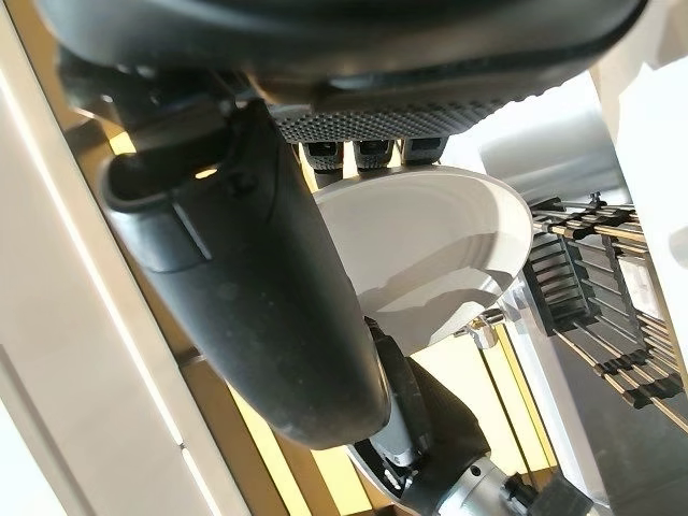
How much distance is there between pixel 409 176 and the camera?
5.88 inches

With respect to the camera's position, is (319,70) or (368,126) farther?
(368,126)

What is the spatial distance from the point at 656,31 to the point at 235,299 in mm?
181

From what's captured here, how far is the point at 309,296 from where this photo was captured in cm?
6.6

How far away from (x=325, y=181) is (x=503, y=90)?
0.095m

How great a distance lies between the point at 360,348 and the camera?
84 mm

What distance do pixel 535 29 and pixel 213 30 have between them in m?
0.047

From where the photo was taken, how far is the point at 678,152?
0.135 meters

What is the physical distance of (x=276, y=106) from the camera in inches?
2.46

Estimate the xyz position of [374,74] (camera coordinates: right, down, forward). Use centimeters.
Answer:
(0.5, -3.2, 5.4)

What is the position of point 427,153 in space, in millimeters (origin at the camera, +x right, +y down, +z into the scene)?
(34, -47, 132)

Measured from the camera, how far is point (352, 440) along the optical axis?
4.04 inches

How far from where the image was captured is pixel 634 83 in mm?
140

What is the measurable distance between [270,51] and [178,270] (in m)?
0.040

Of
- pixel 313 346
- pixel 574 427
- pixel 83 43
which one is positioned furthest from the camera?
pixel 574 427

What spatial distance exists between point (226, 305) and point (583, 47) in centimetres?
7.8

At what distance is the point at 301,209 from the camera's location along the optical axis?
6.3 centimetres

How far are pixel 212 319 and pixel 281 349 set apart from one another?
15 millimetres

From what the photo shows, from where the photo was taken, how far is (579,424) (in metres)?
0.583

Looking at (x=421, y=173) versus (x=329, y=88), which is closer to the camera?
(x=329, y=88)

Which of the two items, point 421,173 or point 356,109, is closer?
point 356,109

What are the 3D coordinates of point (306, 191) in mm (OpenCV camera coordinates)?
(-7, -16, 66)

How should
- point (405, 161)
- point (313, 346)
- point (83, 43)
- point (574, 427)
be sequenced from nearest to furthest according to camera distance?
point (83, 43) → point (313, 346) → point (405, 161) → point (574, 427)
